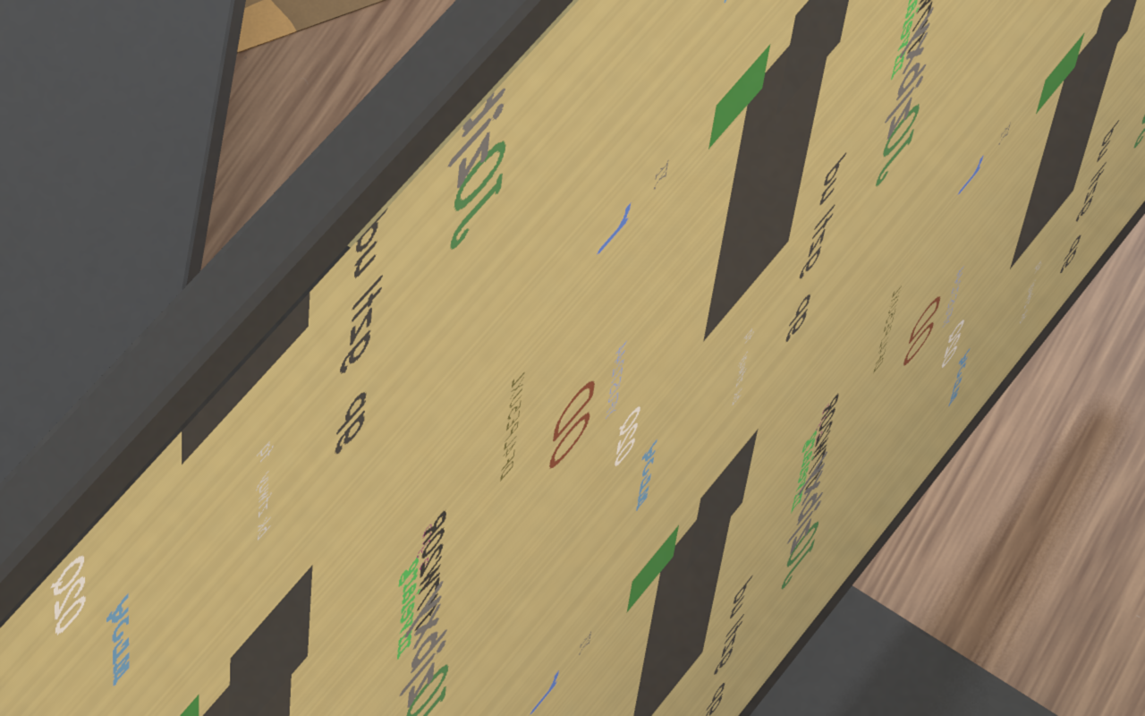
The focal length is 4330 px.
(1) Which is at a greater distance from the camera, the surface at (1076, 90) or the surface at (252, 237)? Answer in JSON.
Solution: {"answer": "surface at (1076, 90)"}
(2) how far away is the surface at (34, 411) from the camera in this shot
I need it in centimetres. Answer in JSON.
Solution: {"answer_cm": 94}
(3) What's the distance from my viewpoint to the surface at (50, 396) in centimetres? Answer in JSON.
Solution: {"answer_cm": 95}
(4) What is the direct line distance between the surface at (34, 411) and the surface at (1076, 90) in centimetres? Answer in JSON.
Solution: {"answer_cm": 26}
